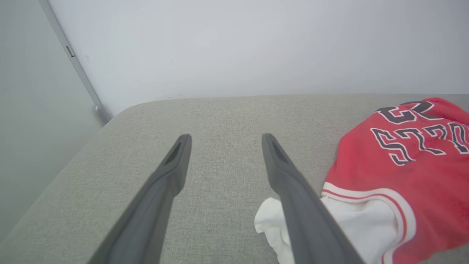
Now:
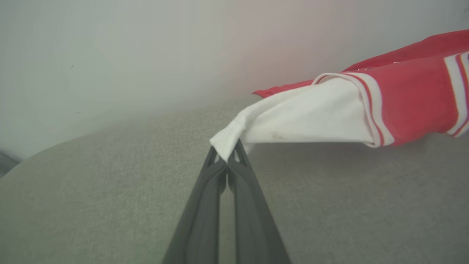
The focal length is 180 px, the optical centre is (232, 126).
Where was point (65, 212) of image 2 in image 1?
[160, 123]
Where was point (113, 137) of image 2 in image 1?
[183, 99]
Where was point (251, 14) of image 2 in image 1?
[278, 41]
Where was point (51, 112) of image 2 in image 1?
[133, 85]
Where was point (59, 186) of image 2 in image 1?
[154, 114]
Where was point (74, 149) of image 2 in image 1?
[159, 101]
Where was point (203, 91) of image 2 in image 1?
[237, 88]
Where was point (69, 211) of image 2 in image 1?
[163, 122]
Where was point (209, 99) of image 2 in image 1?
[240, 95]
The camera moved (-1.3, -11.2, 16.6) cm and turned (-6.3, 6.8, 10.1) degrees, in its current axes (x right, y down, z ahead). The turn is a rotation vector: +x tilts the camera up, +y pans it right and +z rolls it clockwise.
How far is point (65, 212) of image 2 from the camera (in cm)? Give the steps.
Match in image 1: (160, 123)
Lens distortion: too large to triangulate
Depth by eye ≈ 18.7 cm
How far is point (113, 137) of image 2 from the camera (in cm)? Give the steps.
Match in image 1: (183, 99)
Lens distortion: small
Without the rotation = (183, 99) rotated by (6.3, -6.8, -10.1) degrees = (152, 88)
Shift in y = 88 − 137 = -49 px
Pixels from centre = 88 − 126 = -38 px
Depth = (focal length × move down − pixels from centre × move ahead) / shift = (180 × (-11.2) − (-38) × 16.6) / (-49) = (-2016 − (-630.8)) / (-49) = -1385.2 / (-49) = 28.3 cm
